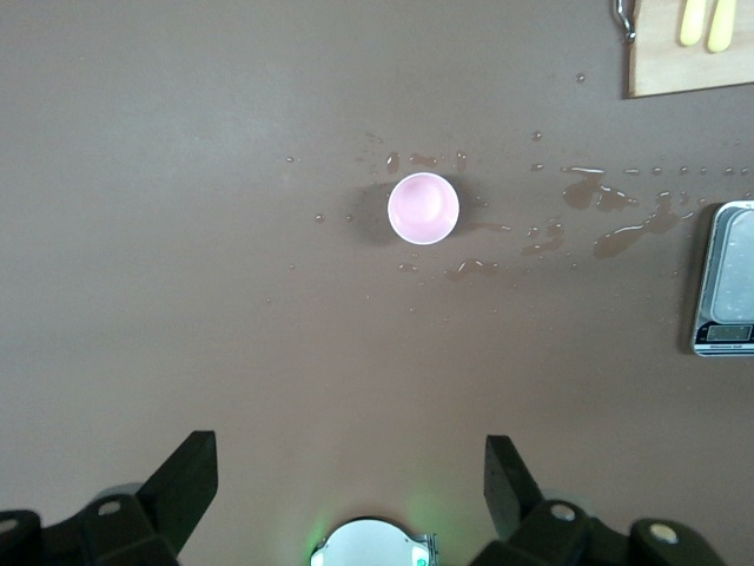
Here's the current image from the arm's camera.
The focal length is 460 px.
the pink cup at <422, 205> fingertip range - 42 cm
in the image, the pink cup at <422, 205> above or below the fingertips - above
